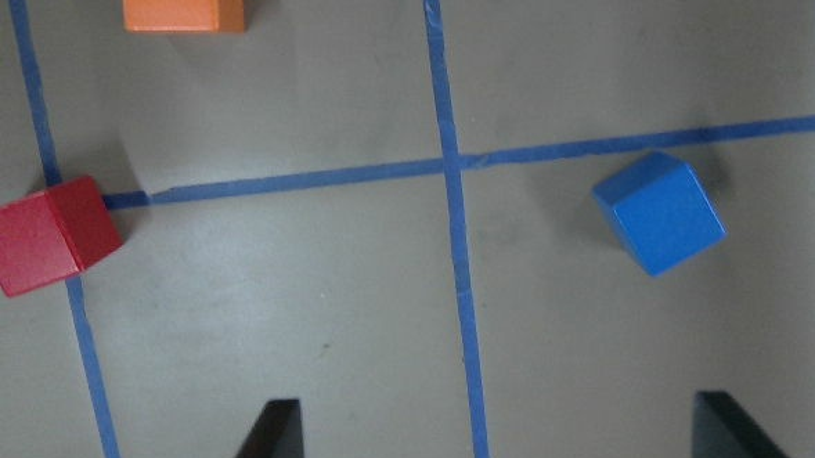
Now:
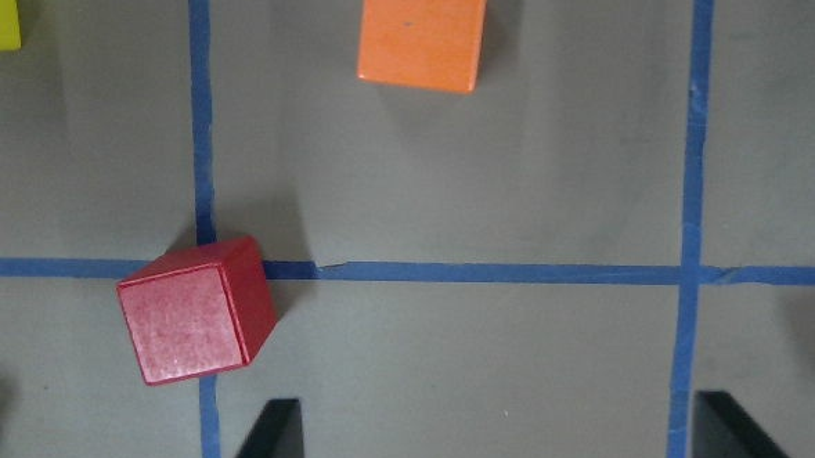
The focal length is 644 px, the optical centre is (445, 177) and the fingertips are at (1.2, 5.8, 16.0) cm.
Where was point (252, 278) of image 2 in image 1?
[89, 207]
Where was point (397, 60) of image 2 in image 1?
[154, 11]
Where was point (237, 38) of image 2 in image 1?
[49, 12]
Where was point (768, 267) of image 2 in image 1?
[514, 149]
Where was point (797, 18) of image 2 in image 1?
out of view
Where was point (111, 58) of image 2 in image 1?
out of view
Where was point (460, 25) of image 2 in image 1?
out of view
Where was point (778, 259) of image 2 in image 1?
[521, 141]
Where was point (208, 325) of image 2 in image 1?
[49, 244]
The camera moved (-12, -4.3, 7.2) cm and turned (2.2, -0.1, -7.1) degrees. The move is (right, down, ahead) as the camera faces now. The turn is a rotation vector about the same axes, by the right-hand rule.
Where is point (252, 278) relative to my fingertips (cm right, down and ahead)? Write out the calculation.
Match in image 1: (89, 207)
Lens distortion: small
Corrected for the turn = (89, 207) rotated by (-2.2, 0.1, 7.1) degrees = (88, 187)
Parallax in x = 88 - 252 = -164 px
Pixels from centre = 88 - 445 = -357 px
Depth = (focal length * move right - pixels from centre * move ahead) / parallax = (644 * (-12) - (-357) * 7.2) / (-164) = (-7728 - (-2570.4)) / (-164) = -5157.6 / (-164) = 31.4 cm
Right of the camera = (x - centre x) * depth / focal length = (252 - 445) * 31.4 / 644 = -9.4 cm
Down from the camera = (y - centre y) * depth / focal length = (278 - 177) * 31.4 / 644 = 4.9 cm
Offset = (right, down, depth) - fingertips = (-9.4, 4.9, 31.4) - (1.2, 5.8, 16.0) = (-10.6, -0.9, 15.4) cm
Would the fingertips close on that exact spot? no
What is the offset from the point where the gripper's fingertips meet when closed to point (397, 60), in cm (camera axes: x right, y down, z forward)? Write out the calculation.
Match in image 1: (154, 11)
Lens distortion: small
Corrected for the turn = (154, 11) rotated by (-2.2, 0.1, 7.1) degrees = (179, 3)
Parallax in x = 179 - 397 = -218 px
Pixels from centre = 179 - 445 = -266 px
Depth = (focal length * move right - pixels from centre * move ahead) / parallax = (644 * (-12) - (-266) * 7.2) / (-218) = (-7728 - (-1915.2)) / (-218) = -5812.8 / (-218) = 26.7 cm
Right of the camera = (x - centre x) * depth / focal length = (397 - 445) * 26.7 / 644 = -2.0 cm
Down from the camera = (y - centre y) * depth / focal length = (60 - 177) * 26.7 / 644 = -4.9 cm
Offset = (right, down, depth) - fingertips = (-2.0, -4.9, 26.7) - (1.2, 5.8, 16.0) = (-3.2, -10.7, 10.7) cm
Would the fingertips close on that exact spot? no
